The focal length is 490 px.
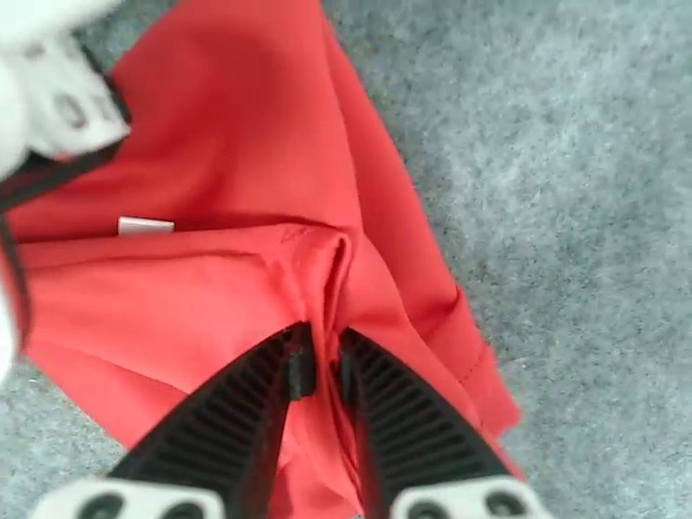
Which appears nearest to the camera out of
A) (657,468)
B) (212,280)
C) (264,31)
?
(264,31)

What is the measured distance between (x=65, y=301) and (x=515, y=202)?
14.2cm

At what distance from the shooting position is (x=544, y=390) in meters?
0.193

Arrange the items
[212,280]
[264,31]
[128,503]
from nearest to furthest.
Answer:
[128,503] < [264,31] < [212,280]

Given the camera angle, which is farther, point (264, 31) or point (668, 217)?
point (668, 217)

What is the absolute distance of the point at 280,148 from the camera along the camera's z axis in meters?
0.133

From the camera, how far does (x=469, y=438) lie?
8.8 cm

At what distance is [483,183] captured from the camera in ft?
0.523

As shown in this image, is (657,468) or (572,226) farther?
(657,468)

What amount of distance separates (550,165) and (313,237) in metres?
0.081

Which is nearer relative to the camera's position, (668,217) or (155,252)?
(155,252)

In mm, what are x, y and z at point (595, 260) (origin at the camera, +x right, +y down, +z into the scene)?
(84, 0, 172)

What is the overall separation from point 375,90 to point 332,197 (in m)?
0.037

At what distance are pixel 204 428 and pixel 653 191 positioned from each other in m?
0.156

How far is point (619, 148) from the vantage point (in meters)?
0.157

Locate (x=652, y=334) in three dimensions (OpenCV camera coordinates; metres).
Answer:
(0.111, 0.028, 0.184)

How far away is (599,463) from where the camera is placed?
20.7cm

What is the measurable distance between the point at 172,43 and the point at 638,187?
0.149 metres

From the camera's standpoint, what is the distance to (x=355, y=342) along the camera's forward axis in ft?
0.413

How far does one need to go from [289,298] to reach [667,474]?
0.614ft

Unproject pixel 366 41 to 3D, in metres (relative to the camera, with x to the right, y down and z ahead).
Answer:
(0.003, -0.064, 0.142)

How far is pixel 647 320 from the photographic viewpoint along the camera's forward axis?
0.182 meters

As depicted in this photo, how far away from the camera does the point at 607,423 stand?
0.655 feet
